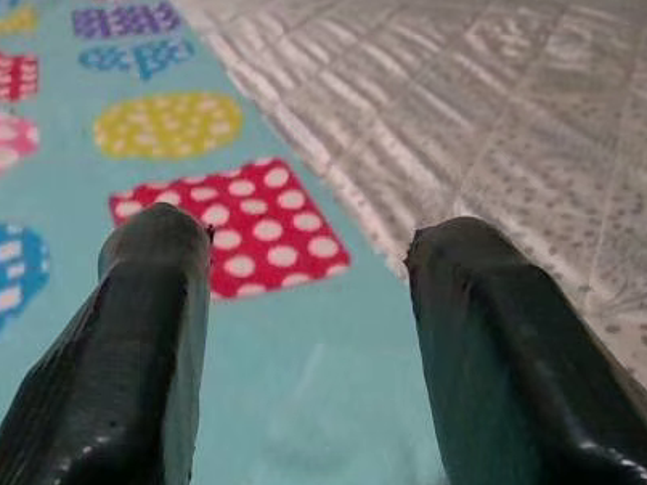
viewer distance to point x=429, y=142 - 547 millimeters
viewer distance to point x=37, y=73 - 651 millimeters
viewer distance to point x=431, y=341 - 99 millimeters
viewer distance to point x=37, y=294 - 364 millimeters
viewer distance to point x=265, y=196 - 463 millimeters
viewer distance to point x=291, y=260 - 402 millimeters
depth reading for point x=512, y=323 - 72 millimeters
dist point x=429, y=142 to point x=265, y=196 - 162 millimeters
